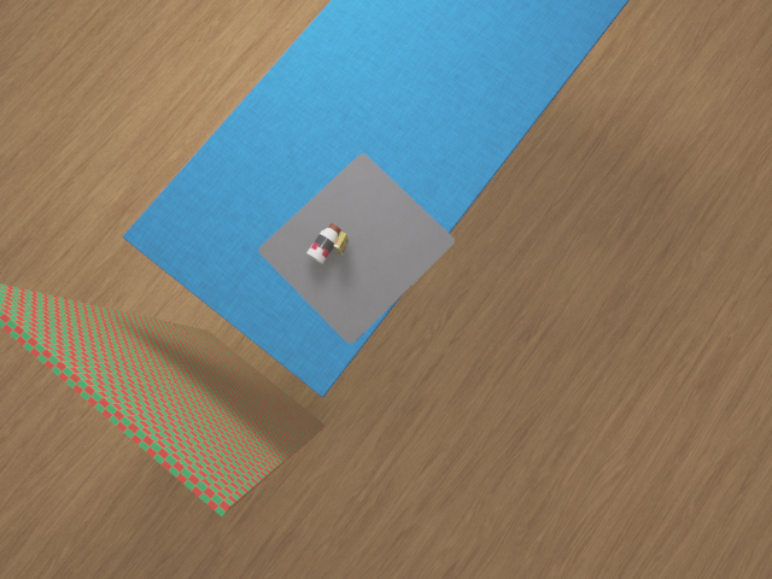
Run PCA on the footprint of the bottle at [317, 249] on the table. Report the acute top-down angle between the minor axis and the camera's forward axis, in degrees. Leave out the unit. 57
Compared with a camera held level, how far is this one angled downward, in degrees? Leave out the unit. 80
